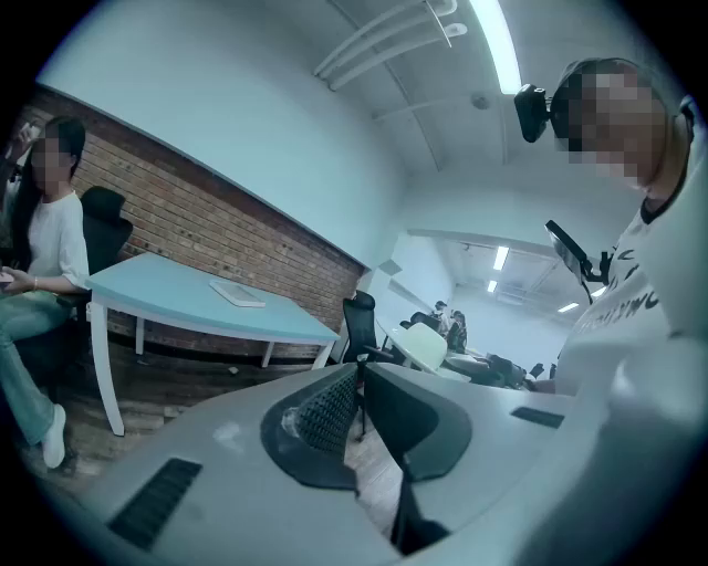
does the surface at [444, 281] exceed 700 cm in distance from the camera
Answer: no
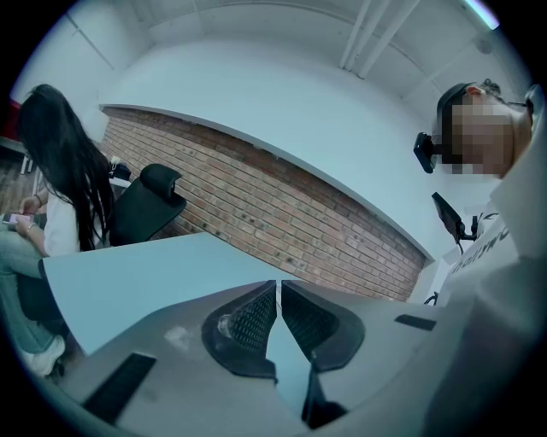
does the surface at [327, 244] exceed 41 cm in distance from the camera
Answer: yes
